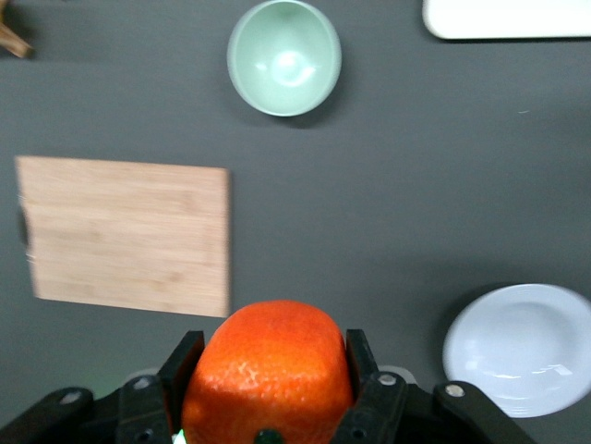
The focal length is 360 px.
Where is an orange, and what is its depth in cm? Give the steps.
Position in the image: (271, 370)
Edges: (194, 371), (347, 371)
Size in pixels = 347 - 194 = 153 px
True size ≈ 5.5 cm
Depth = focal length * true size / size in pixels = 360 * 5.5 / 153 = 12.9 cm
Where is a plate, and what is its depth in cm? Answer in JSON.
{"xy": [518, 342], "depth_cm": 54.3}
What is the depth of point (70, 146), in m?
0.551
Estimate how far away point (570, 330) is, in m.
0.520
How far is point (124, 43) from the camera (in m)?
0.508
